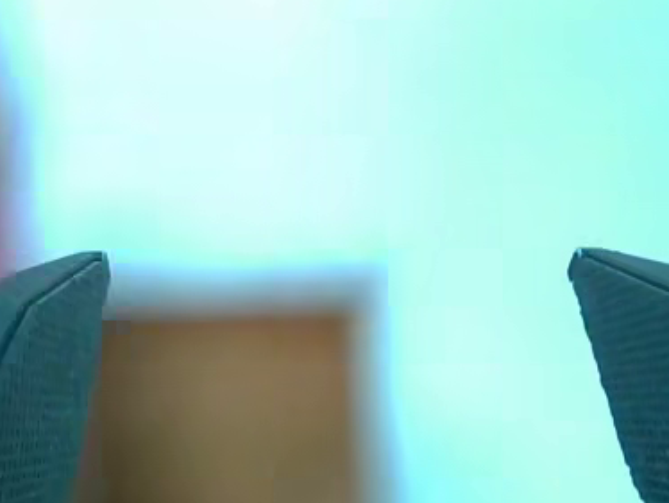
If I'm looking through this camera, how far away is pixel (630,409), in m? 0.096 metres from the camera.
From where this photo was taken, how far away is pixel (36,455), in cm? I'd say 7.5 centimetres.
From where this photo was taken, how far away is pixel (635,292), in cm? It's about 9.3 centimetres away.
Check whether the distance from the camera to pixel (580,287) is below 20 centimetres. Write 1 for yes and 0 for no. 1
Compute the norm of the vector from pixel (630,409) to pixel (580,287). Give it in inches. That's roughly 0.8 inches.
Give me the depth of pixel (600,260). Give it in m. Pixel (600,260) sits about 0.104 metres away.
